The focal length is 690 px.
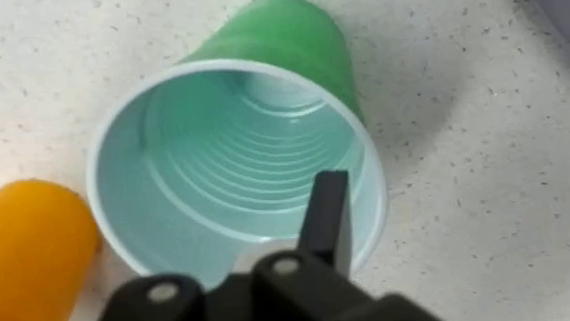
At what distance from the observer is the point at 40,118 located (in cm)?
35.7

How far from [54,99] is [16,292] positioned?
93 mm

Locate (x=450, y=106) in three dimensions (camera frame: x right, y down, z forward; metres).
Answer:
(0.080, -0.026, 0.328)

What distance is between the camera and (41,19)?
1.085ft

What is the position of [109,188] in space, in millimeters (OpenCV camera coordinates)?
(-54, 8, 234)

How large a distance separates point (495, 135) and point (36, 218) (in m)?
0.220

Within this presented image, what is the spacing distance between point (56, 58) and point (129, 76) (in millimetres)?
33

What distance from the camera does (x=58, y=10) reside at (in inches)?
12.87

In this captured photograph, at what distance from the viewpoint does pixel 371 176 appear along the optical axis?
22.0 centimetres

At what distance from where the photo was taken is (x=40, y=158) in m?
0.369

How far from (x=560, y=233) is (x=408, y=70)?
0.418ft

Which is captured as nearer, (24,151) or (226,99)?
(226,99)

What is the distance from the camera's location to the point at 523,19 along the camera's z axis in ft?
0.989

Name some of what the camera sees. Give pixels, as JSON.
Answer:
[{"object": "green cup", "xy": [295, 33]}]

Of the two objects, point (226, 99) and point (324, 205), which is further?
point (226, 99)

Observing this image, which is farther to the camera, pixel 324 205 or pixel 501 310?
pixel 501 310

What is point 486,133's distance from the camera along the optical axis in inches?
13.13

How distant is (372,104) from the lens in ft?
1.090
